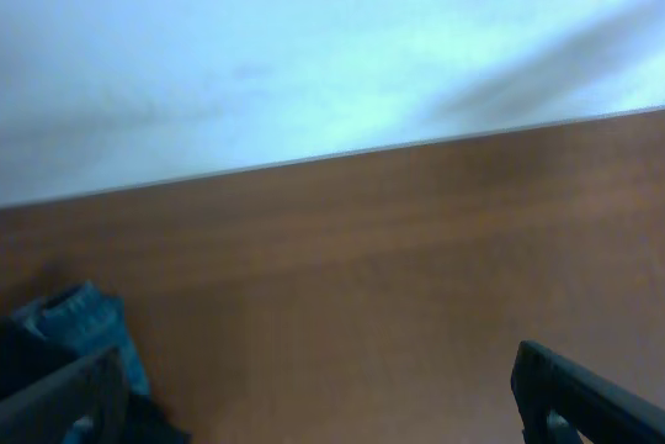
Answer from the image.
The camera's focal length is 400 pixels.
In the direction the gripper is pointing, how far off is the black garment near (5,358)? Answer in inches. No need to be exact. The black garment near (5,358) is 8 inches ahead.
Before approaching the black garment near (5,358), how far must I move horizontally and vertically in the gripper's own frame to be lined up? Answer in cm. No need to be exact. It's 29 centimetres left and 20 centimetres down in the gripper's frame.
